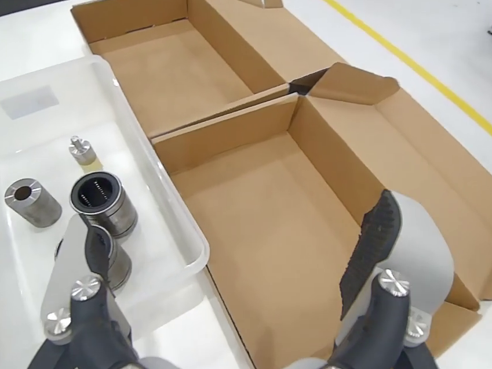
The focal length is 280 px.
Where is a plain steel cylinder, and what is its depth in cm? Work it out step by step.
Position in the image: (25, 196)
Edges: (13, 183), (53, 224)
Span in pixels = √((53 − 13)² + (224 − 183)²) = 57 px
Real span ≈ 6.1 cm
Depth = focal length × real span ÷ span in pixels = 280 × 6.1 ÷ 57 = 30.0 cm
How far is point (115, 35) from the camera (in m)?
0.51
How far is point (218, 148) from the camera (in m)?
0.39
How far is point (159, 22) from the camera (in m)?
0.54
